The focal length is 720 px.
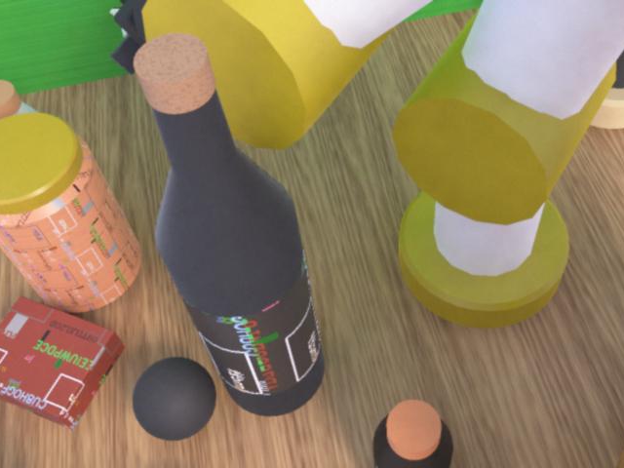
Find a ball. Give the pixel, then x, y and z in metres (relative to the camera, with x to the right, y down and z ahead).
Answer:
(174, 399), at (-0.090, 0.108, 0.478)

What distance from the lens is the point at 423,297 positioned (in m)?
0.546

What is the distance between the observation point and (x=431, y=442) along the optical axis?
15.39 inches

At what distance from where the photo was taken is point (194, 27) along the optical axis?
0.343m

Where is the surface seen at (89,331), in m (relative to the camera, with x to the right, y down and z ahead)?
(-0.164, 0.072, 0.543)

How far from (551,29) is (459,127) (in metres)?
0.078

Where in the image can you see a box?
[45, 362]

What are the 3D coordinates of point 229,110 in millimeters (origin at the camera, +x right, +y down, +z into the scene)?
(-43, -64, 381)

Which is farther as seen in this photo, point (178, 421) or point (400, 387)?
point (400, 387)

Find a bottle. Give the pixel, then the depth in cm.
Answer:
[230, 239], 35.6 cm

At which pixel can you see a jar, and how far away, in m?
(50,211), 0.485 m

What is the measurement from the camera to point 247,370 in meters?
0.457

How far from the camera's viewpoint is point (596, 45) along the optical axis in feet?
1.101

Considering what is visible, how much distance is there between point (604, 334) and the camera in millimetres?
530

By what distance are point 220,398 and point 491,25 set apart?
323 mm

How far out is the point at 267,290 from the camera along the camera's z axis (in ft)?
1.268

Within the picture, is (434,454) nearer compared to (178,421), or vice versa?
(434,454)

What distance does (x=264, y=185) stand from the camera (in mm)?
365

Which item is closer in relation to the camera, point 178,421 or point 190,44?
point 190,44

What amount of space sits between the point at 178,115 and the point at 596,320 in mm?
375

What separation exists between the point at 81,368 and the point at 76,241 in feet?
0.300
